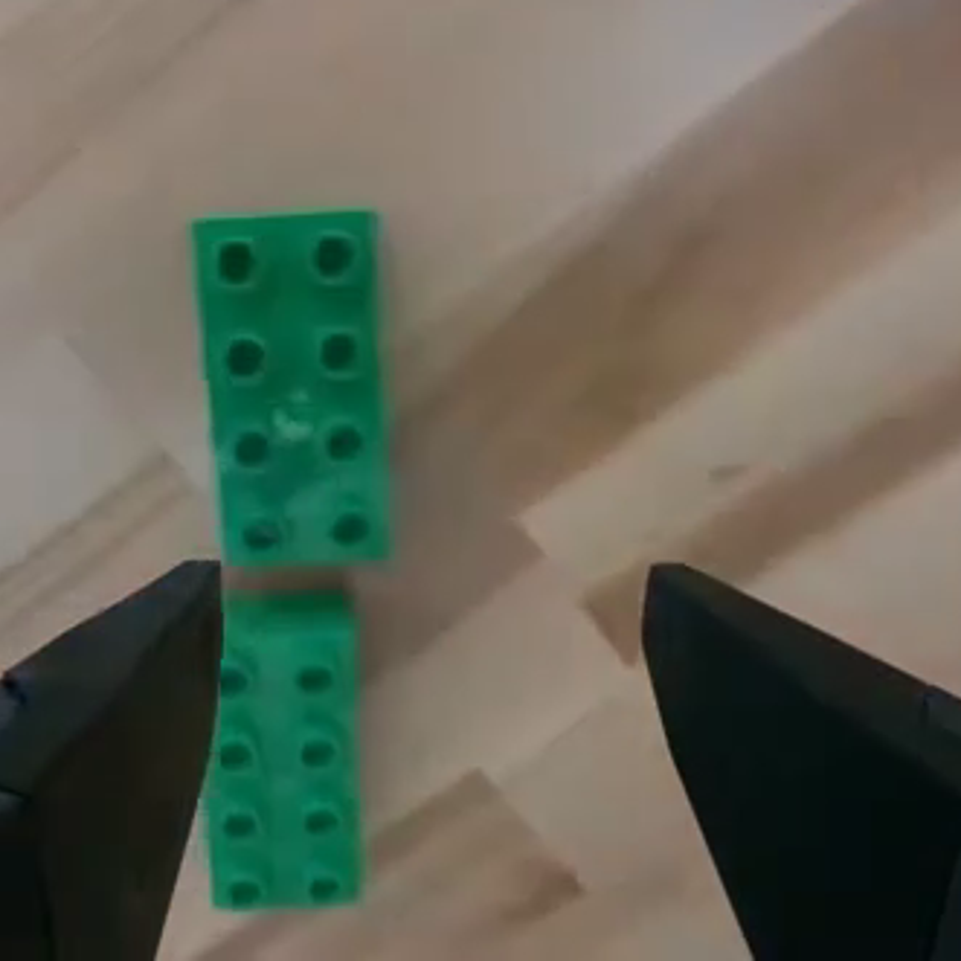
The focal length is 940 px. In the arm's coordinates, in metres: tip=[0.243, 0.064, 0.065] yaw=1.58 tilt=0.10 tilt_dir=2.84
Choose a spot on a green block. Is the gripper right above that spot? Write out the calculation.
Green block: pixel (285, 265)
Where the gripper would land: (406, 442)
Gap right in the image ≈ -0.022 m
Gap up in the image ≈ 0.036 m
Image right, in the arm's axes = (cos(yaw), sin(yaw)) = (cos(1.58), sin(1.58)) = (-0.009, 1.000)
Image up, in the arm's axes = (-sin(yaw), cos(yaw)) = (-1.000, -0.009)
Move = gap right × image right + gap up × image up = -0.022 × (-0.009, 1.000) + 0.036 × (-1.000, -0.009) = (-0.036, -0.022) m
Target = tip + move = (0.243, 0.064) + (-0.036, -0.022) = (0.207, 0.042) m
Distance to move = √((-0.036)² + (-0.022)²) = 0.042 m
Lined up (within 0.02 m)? 0.042 ≥ 0.02, so no
